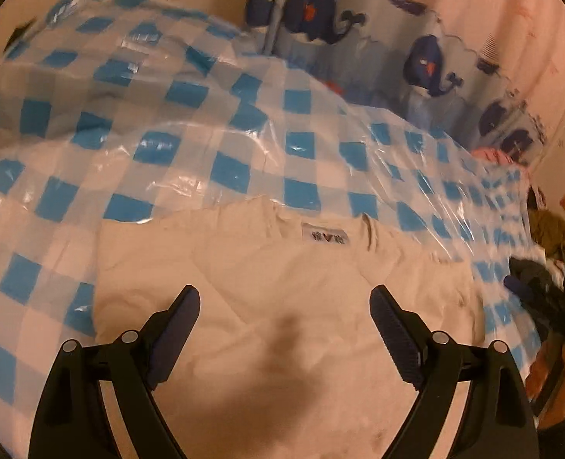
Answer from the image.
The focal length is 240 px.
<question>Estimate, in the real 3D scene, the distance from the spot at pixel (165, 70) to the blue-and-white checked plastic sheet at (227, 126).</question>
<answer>The Euclidean distance from the spot at pixel (165, 70) to the blue-and-white checked plastic sheet at (227, 126) measures 125 mm.</answer>
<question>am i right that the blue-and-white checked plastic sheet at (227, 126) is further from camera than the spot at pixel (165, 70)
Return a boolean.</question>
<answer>true</answer>
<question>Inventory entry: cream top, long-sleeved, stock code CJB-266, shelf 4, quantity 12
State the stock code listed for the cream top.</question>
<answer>The stock code is CJB-266.</answer>
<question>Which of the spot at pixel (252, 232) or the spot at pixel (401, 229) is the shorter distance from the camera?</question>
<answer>Looking at the spot at pixel (252, 232) and the spot at pixel (401, 229), what sits nearer the lens is the spot at pixel (252, 232).</answer>
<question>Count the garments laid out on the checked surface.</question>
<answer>There is one garment.</answer>
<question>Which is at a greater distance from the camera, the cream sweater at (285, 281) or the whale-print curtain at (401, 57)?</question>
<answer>In this photo, of the cream sweater at (285, 281) and the whale-print curtain at (401, 57), the more distant one is the whale-print curtain.</answer>
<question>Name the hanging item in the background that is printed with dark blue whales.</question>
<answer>A curtain</answer>
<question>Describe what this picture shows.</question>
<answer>A cream-coloured garment lies spread on a shiny blue-and-white checked sheet between two black gripper fingers, with a whale-print curtain behind.</answer>
